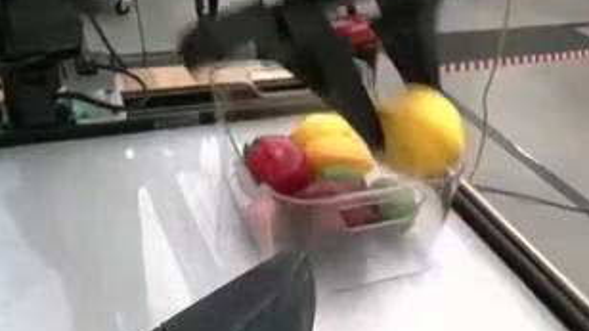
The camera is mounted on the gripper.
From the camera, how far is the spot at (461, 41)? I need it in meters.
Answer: 4.005 meters
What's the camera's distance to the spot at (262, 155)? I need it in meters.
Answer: 0.604 meters
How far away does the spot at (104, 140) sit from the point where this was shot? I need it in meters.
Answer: 0.780 meters
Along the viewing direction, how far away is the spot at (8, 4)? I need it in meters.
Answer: 0.640 meters
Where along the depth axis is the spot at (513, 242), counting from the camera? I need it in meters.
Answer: 0.586 meters
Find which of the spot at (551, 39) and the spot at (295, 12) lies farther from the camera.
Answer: the spot at (551, 39)
